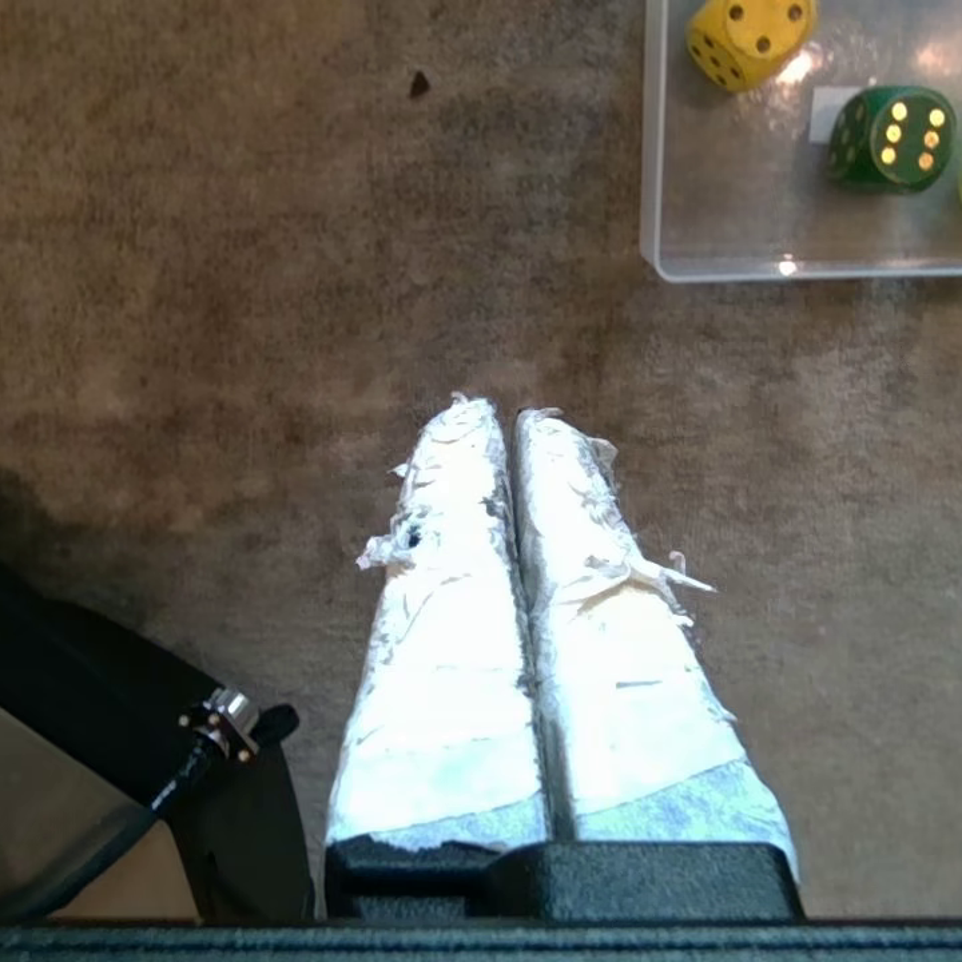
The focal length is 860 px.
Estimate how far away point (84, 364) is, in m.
0.56
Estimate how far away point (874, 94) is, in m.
0.47
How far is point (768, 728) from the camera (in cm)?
61.3
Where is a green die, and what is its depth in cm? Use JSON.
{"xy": [893, 135], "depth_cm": 46.4}
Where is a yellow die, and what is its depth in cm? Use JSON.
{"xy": [751, 51], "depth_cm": 45.2}
